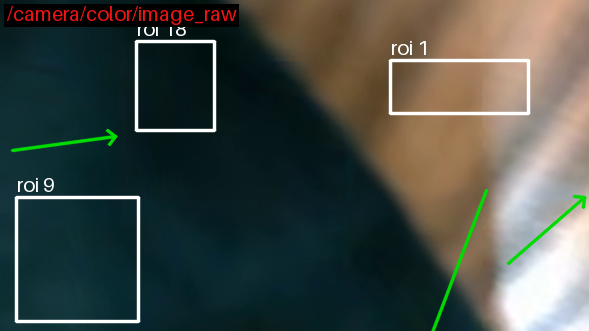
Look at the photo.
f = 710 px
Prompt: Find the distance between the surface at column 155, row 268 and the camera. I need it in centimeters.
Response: 8.8

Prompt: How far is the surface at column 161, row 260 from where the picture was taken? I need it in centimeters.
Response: 8.8

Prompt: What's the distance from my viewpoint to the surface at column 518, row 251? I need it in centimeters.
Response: 9.5

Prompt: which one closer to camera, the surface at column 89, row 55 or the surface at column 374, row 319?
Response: surface at column 89, row 55

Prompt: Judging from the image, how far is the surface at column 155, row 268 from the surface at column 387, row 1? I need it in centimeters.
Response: 4.3

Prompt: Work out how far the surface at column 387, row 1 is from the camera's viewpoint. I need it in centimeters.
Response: 7.6

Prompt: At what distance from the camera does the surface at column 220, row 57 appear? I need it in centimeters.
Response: 7.6

